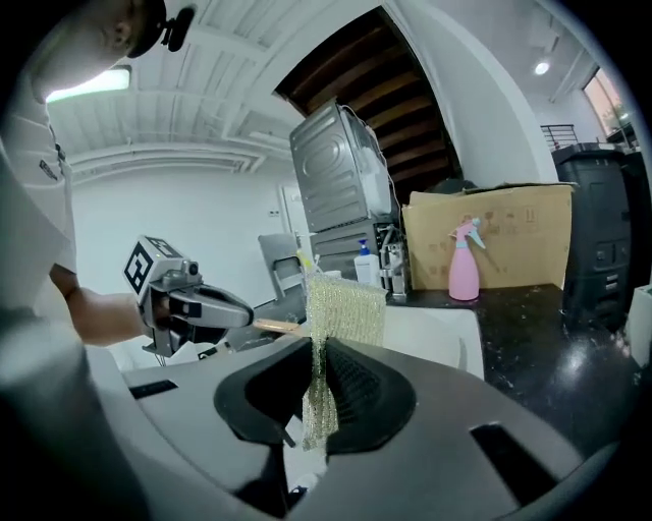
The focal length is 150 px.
Question: What distance is point (208, 288) from the camera at?
Answer: 7.7 inches

Question: Do you think point (280, 173) or point (335, 233) is closer to the camera?
Answer: point (335, 233)

Question: What's the distance from my viewpoint to point (297, 238)?
Answer: 111.6 inches

Question: between point (214, 156) and point (446, 301) which is further from camera
Answer: point (214, 156)

